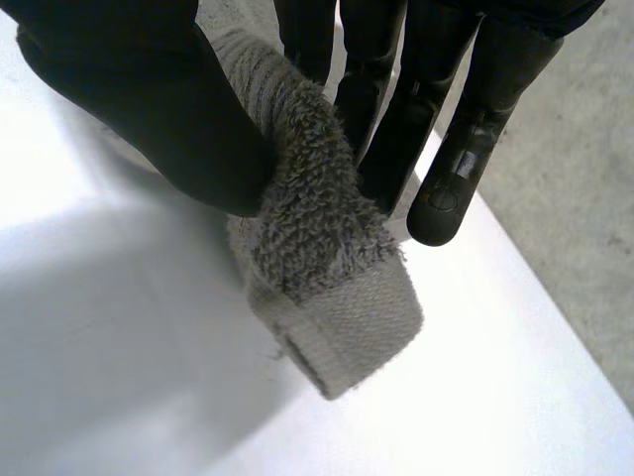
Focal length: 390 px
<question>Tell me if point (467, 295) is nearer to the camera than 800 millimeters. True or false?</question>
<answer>True.</answer>
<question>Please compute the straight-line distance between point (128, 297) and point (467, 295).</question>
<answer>295 millimeters.</answer>
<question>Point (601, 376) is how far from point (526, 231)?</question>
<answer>218 millimeters.</answer>
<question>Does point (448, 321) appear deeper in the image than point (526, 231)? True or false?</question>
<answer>False.</answer>
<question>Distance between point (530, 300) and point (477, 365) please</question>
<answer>235 millimeters.</answer>
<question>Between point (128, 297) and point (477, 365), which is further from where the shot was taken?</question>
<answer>Point (477, 365).</answer>
